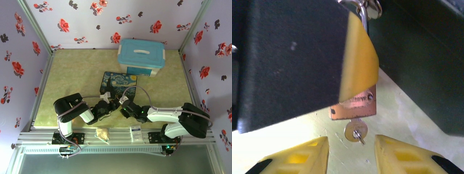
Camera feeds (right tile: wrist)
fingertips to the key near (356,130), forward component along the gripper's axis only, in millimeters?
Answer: about 10 millimeters
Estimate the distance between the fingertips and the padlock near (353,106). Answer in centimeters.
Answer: about 2.9 centimeters
